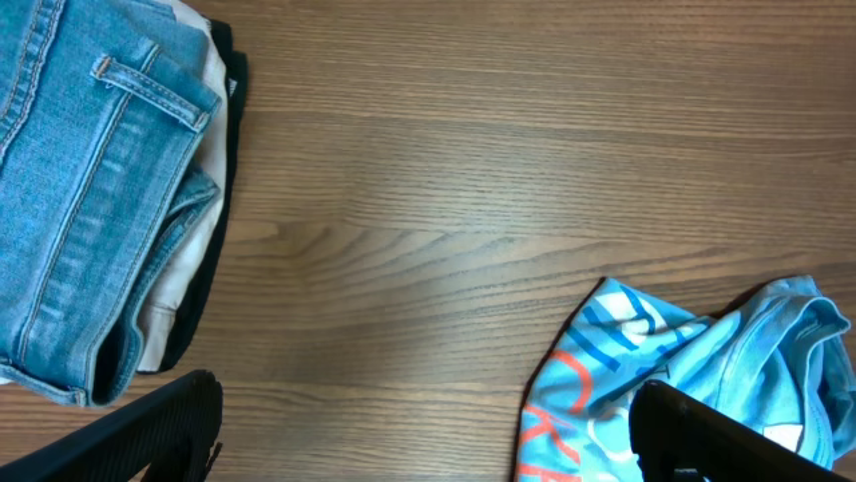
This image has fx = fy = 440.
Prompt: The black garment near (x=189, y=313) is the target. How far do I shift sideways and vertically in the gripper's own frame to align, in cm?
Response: It's 17.5 centimetres to the left and 11.3 centimetres down in the gripper's frame.

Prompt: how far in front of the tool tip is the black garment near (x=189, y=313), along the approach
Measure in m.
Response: 0.188 metres ahead.

